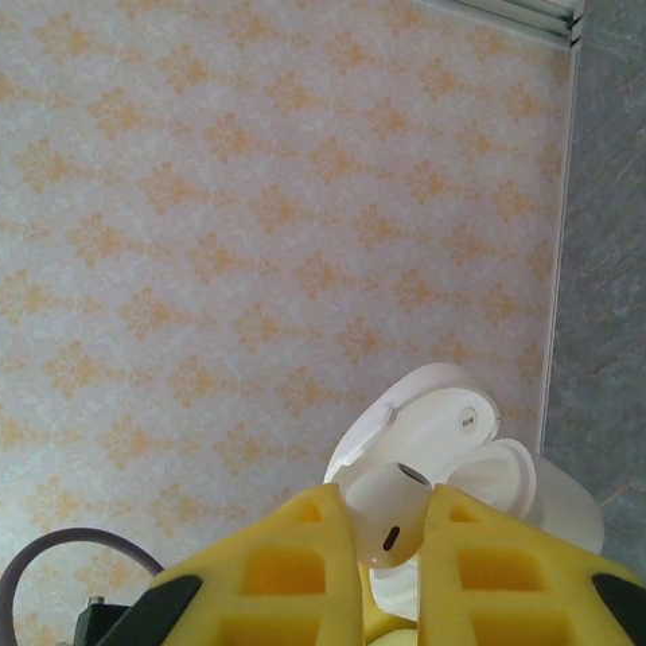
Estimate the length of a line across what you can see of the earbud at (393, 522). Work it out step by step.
True size ≈ 1.6 cm
Endpoints: (381, 464), (402, 561)
Apparent size = √((402 - 381)² + (561 - 464)²) = 99 px
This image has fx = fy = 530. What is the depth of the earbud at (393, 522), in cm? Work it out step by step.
Depth = focal length × true size / apparent size = 530 × 1.6 / 99 = 8.6 cm
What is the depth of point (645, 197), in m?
0.511
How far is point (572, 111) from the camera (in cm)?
65.2
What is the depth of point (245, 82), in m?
0.625
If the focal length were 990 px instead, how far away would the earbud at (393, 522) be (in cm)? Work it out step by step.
Depth = focal length × true size / apparent size = 990 × 1.6 / 99 = 16.0 cm
